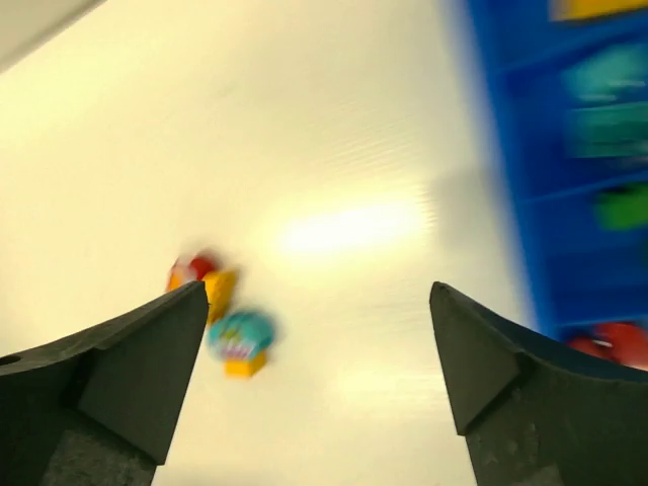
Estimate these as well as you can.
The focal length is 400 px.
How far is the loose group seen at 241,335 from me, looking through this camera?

0.401 m

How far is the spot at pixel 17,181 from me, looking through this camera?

0.545 m

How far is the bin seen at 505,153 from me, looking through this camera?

0.247 m

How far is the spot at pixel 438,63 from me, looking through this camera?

0.309 m

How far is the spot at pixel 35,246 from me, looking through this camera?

0.555 m

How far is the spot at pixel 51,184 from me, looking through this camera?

0.518 m

